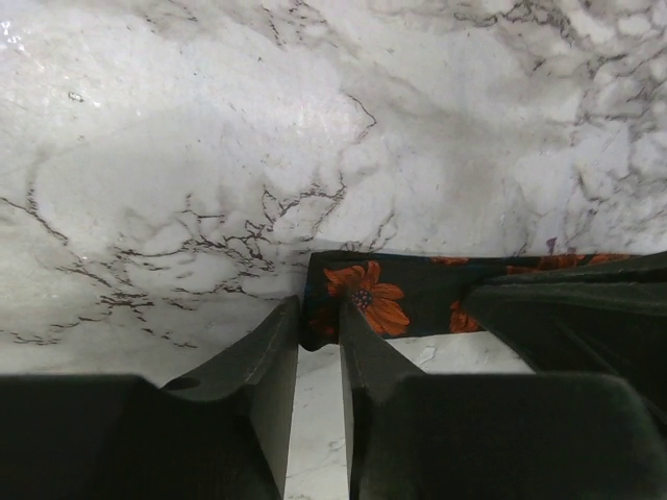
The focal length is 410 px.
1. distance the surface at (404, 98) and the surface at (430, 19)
1 in
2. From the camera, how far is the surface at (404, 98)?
6 in
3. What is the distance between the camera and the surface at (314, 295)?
6 in
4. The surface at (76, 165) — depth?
4 in
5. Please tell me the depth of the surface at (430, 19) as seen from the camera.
6 in
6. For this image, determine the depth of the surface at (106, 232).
5 in
